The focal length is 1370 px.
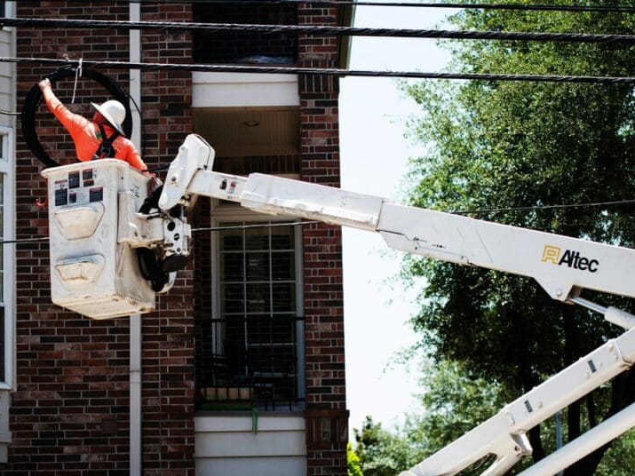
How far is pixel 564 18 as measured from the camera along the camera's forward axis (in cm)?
1834

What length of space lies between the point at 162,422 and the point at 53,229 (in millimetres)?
4904

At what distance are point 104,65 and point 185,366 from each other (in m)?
4.50

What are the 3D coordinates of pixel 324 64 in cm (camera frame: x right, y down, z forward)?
(8, -191, 1510)

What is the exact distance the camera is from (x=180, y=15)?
15215 mm

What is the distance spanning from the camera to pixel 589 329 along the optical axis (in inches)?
731

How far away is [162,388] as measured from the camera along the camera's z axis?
14.4 meters

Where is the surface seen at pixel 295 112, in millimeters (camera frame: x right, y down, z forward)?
(-249, -1409, 15389)

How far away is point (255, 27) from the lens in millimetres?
10772

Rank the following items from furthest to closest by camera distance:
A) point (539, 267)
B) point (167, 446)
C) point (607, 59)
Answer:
1. point (607, 59)
2. point (167, 446)
3. point (539, 267)

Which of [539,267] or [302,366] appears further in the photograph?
[302,366]

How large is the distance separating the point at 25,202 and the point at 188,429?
3002mm

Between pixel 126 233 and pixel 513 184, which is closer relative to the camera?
pixel 126 233

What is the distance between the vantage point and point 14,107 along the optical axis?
48.7 feet

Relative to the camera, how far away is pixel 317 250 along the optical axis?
14.7 m

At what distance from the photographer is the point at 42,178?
14769 millimetres

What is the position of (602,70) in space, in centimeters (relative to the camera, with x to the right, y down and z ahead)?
(364, -214, 1764)

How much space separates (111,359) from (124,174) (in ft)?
16.3

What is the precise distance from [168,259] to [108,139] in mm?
1114

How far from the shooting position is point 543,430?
30489 mm

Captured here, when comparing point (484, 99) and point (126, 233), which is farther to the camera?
point (484, 99)

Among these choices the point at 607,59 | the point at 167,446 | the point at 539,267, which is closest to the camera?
the point at 539,267

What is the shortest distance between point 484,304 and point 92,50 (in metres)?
6.94
